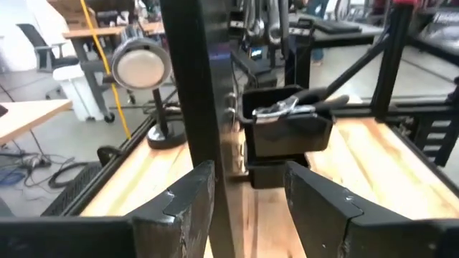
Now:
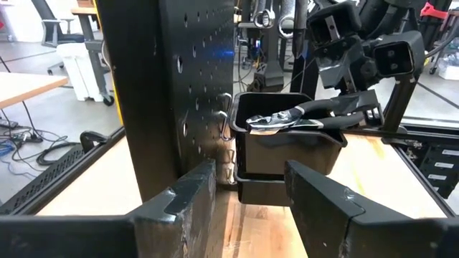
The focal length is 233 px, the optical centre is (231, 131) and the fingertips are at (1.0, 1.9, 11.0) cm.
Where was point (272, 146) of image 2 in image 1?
[275, 132]
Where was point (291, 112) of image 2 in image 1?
[288, 100]
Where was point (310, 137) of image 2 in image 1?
[305, 120]
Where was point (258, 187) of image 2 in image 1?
[268, 172]
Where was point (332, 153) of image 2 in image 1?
[325, 130]
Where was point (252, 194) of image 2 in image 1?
[263, 179]
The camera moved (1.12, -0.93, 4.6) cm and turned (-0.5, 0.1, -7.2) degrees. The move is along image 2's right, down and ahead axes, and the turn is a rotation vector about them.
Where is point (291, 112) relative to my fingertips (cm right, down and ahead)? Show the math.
Same point in image 1: (288, 100)
Lens distortion: small
Corrected for the turn = (288, 100) rotated by (0.5, -0.1, 7.2) degrees = (291, 105)
Shift in y = 105 - 112 = -7 px, too small to triangulate
Depth ≈ 24.4 cm
Right of the camera = (x - centre x) · depth / focal length = (291 - 231) · 24.4 / 233 = 6.3 cm
Down from the camera = (y - centre y) · depth / focal length = (112 - 131) · 24.4 / 233 = -2.0 cm
From the fingertips = (right, down, depth) - fingertips = (6.3, -2.0, 24.4) - (1.0, 1.9, 11.0) = (5.3, -3.9, 13.4) cm
Between the fingers? no
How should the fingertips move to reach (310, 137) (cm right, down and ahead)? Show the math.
Same point in image 1: (305, 120)
Lens distortion: small, but the parallax is too slight for a reliable depth
Depth ≈ 21.8 cm
Right of the camera = (x - centre x) · depth / focal length = (310 - 231) · 21.8 / 233 = 7.4 cm
Down from the camera = (y - centre y) · depth / focal length = (137 - 131) · 21.8 / 233 = 0.6 cm
From the fingertips = (right, down, depth) - fingertips = (7.4, 0.6, 21.8) - (1.0, 1.9, 11.0) = (6.4, -1.3, 10.8) cm
Between the fingers? no
